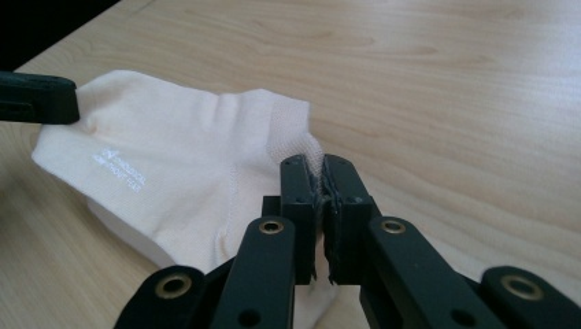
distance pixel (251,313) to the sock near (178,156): 10.7cm
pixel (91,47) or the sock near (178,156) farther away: pixel (91,47)
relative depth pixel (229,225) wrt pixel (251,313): 5.5cm
